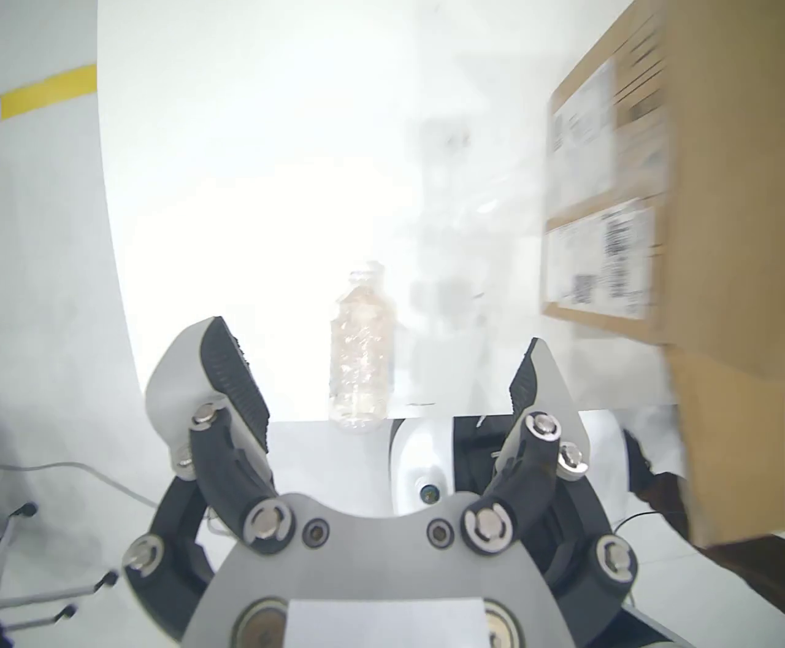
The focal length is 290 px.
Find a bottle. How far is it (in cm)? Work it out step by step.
Location: (360, 350)
Endpoints: (360, 427), (365, 264)
Size in pixels = sqrt((365 - 360)**2 + (427 - 264)**2) = 163 px
Real size ~ 17.7 cm
Distance from the camera = focal length * real size / size in pixels = 290 * 17.7 / 163 = 31.5 cm
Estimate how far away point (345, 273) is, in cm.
33.6
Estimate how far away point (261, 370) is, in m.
0.36
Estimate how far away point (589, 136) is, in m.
0.23
